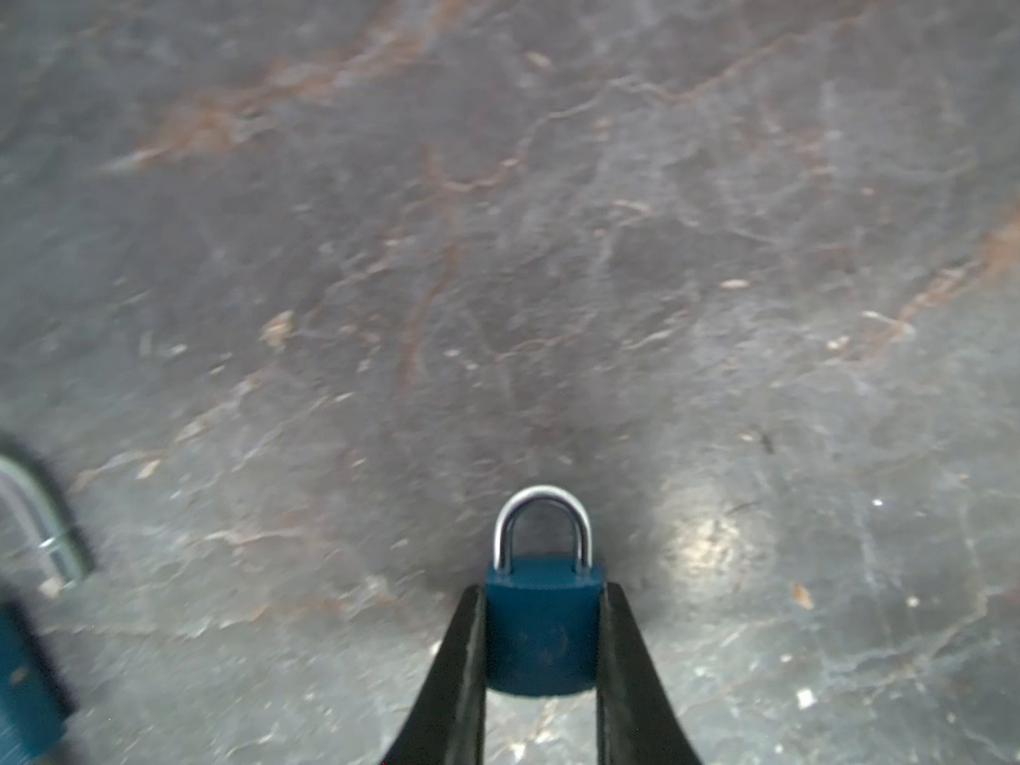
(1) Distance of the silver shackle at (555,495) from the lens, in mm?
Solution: around 96 mm
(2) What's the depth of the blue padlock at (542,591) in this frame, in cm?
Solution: around 8.7 cm
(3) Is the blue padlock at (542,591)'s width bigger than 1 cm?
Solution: yes
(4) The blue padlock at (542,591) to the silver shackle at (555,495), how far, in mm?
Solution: around 18 mm
